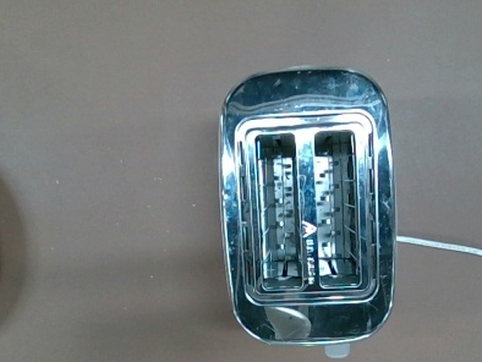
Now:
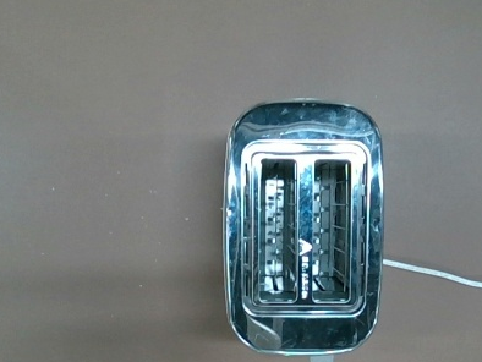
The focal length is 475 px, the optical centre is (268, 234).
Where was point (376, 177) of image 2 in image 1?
[384, 148]
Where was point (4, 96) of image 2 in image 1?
[2, 90]
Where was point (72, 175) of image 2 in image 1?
[75, 167]
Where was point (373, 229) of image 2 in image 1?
[383, 205]
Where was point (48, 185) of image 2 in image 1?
[52, 178]
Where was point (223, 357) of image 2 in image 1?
[240, 347]
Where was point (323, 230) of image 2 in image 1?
[334, 209]
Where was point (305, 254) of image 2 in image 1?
[309, 237]
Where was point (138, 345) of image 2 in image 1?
[154, 337]
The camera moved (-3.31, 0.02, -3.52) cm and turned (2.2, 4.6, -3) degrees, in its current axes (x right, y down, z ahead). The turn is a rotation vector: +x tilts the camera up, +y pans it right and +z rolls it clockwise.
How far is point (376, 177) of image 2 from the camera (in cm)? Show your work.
Same point in image 1: (384, 148)
Lens distortion: small
Without the rotation = (384, 148) rotated by (-2.2, -4.6, 3) degrees = (347, 173)
Parallax in x = 347 − 376 = -29 px
Pixels from centre = 347 − 268 = 79 px
Depth = (focal length × move right − pixels from centre × move ahead) ÷ parallax = (475 × (-3.31) − 79 × (-3.52)) ÷ (-29) = (-1572.25 − (-278.08)) ÷ (-29) = -1294.17 ÷ (-29) = 44.6 cm
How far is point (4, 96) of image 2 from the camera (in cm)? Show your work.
Same point in image 1: (2, 90)
Lens distortion: small
Without the rotation = (2, 90) rotated by (-2.2, -4.6, 3) degrees = (-39, 88)
Parallax in x = -39 − 4 = -43 px
Pixels from centre = -39 − 268 = -307 px
Depth = (focal length × move right − pixels from centre × move ahead) ÷ parallax = (475 × (-3.31) − (-307) × (-3.52)) ÷ (-43) = (-1572.25 − 1080.64) ÷ (-43) = -2652.89 ÷ (-43) = 61.7 cm
